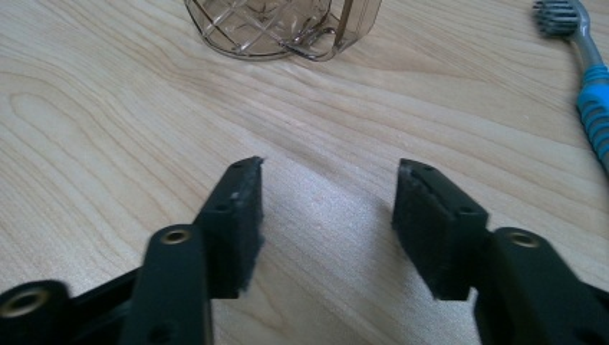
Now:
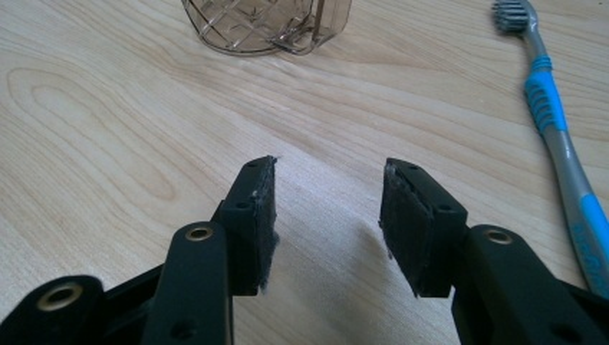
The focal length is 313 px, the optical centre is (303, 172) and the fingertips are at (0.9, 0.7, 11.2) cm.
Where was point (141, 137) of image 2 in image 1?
[134, 157]
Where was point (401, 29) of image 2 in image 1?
[430, 30]
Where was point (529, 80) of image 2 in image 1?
[583, 94]
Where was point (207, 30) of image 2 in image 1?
[211, 30]
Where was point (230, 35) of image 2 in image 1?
[236, 35]
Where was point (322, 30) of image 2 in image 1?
[347, 35]
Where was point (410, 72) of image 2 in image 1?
[442, 82]
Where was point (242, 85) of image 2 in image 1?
[250, 95]
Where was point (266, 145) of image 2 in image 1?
[278, 168]
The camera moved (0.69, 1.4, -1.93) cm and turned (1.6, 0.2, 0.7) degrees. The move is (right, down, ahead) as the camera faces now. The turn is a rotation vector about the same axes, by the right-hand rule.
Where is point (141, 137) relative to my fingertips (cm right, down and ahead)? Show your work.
Match in image 1: (134, 157)
Lens distortion: small
Corrected for the turn = (134, 157) rotated by (-1.6, -0.2, -0.7) degrees = (133, 168)
Parallax in y = 168 - 137 = 31 px
Pixels from centre = 168 - 172 = -4 px
Depth = (focal length · move down - pixels from centre · move ahead) / parallax = (313 · 1.4 - (-4) · (-1.93)) / 31 = (438.2 - 7.72) / 31 = 430.48 / 31 = 13.9 cm
Right of the camera = (x - centre x) · depth / focal length = (141 - 303) · 13.9 / 313 = -7.2 cm
Down from the camera = (y - centre y) · depth / focal length = (137 - 172) · 13.9 / 313 = -1.6 cm
Offset = (right, down, depth) - fingertips = (-7.2, -1.6, 13.9) - (0.9, 0.7, 11.2) = (-8.1, -2.3, 2.7) cm
If I closed now, would that point be between the fingertips? no
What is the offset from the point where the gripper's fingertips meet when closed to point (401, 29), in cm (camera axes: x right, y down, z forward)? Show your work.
Match in image 1: (430, 30)
Lens distortion: small
Corrected for the turn = (430, 30) rotated by (-1.6, -0.2, -0.7) degrees = (426, 39)
Parallax in x = 426 - 401 = 25 px
Pixels from centre = 426 - 303 = 123 px
Depth = (focal length · move right - pixels from centre · move ahead) / parallax = (313 · 0.69 - 123 · (-1.93)) / 25 = (215.97 - (-237.39)) / 25 = 453.36 / 25 = 18.1 cm
Right of the camera = (x - centre x) · depth / focal length = (401 - 303) · 18.1 / 313 = 5.7 cm
Down from the camera = (y - centre y) · depth / focal length = (29 - 172) · 18.1 / 313 = -8.3 cm
Offset = (right, down, depth) - fingertips = (5.7, -8.3, 18.1) - (0.9, 0.7, 11.2) = (4.8, -9.0, 6.9) cm
If I closed now, would that point be between the fingertips? no
